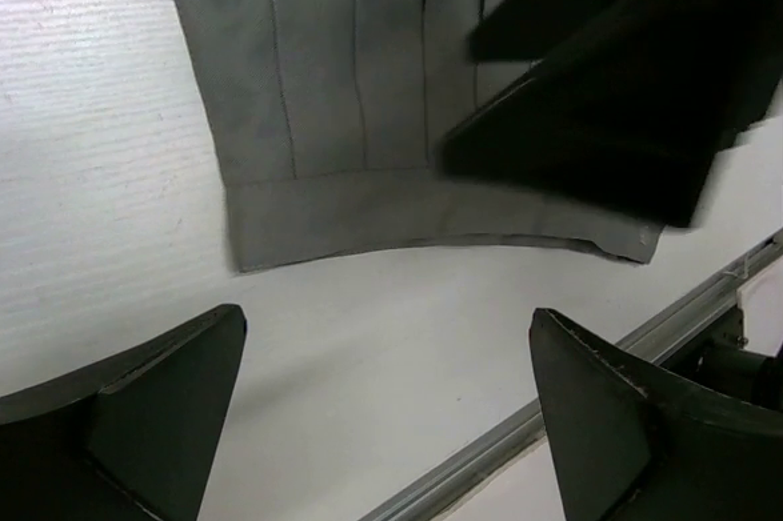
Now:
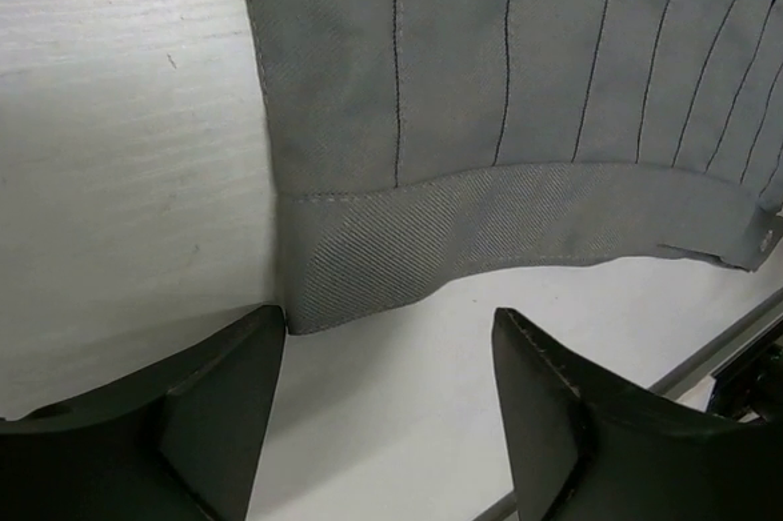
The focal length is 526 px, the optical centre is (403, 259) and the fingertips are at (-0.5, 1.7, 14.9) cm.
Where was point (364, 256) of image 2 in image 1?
[283, 224]
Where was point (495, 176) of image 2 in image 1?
[368, 176]
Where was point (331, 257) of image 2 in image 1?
[261, 224]
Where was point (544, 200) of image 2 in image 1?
[412, 195]
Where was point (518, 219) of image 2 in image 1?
[394, 207]
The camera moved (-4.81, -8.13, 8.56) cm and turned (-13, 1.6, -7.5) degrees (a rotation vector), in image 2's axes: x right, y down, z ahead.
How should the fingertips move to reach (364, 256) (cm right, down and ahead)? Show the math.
Match in image 1: (283, 224)
Lens distortion: small
With the camera's turn undone = (283, 224) rotated by (13, -1.6, 7.5) degrees = (276, 82)
Disparity in y = 82 - 256 = -174 px
Pixels from centre = 82 - 259 = -177 px
Depth = (focal length * move down - pixels from centre * move ahead) / disparity = (526 * (-8.13) - (-177) * 8.56) / (-174) = (-4276.38 - (-1515.12)) / (-174) = -2761.26 / (-174) = 15.9 cm
Right of the camera = (x - centre x) * depth / focal length = (364 - 403) * 15.9 / 526 = -1.2 cm
Down from the camera = (y - centre y) * depth / focal length = (256 - 259) * 15.9 / 526 = -0.1 cm
Offset = (right, down, depth) - fingertips = (-1.2, -0.1, 15.9) - (-0.5, 1.7, 14.9) = (-0.7, -1.8, 1.0) cm
Is that point where the fingertips would close? no
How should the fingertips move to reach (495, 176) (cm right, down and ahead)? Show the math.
Match in image 1: (368, 176)
Lens distortion: small
With the camera's turn undone = (368, 176) rotated by (13, -1.6, 7.5) degrees = (370, 42)
Disparity in y = 42 - 176 = -134 px
Pixels from centre = 42 - 259 = -217 px
Depth = (focal length * move down - pixels from centre * move ahead) / disparity = (526 * (-8.13) - (-217) * 8.56) / (-134) = (-4276.38 - (-1857.52)) / (-134) = -2418.86 / (-134) = 18.1 cm
Right of the camera = (x - centre x) * depth / focal length = (495 - 403) * 18.1 / 526 = 3.2 cm
Down from the camera = (y - centre y) * depth / focal length = (176 - 259) * 18.1 / 526 = -2.9 cm
Offset = (right, down, depth) - fingertips = (3.2, -2.9, 18.1) - (-0.5, 1.7, 14.9) = (3.7, -4.6, 3.2) cm
Is that point where the fingertips would close? no
